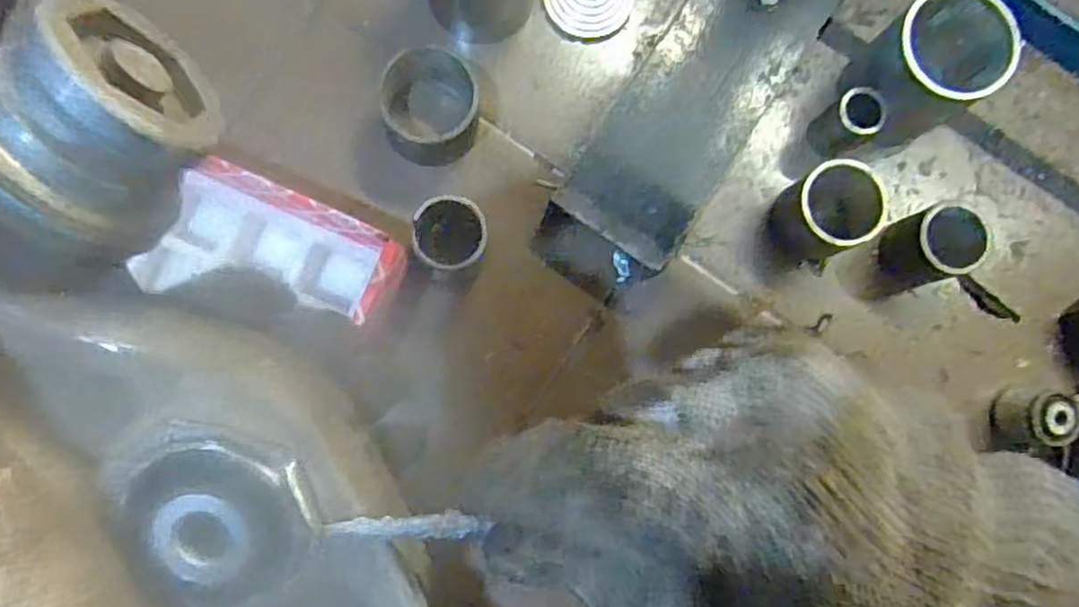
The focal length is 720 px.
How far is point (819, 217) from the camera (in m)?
0.554
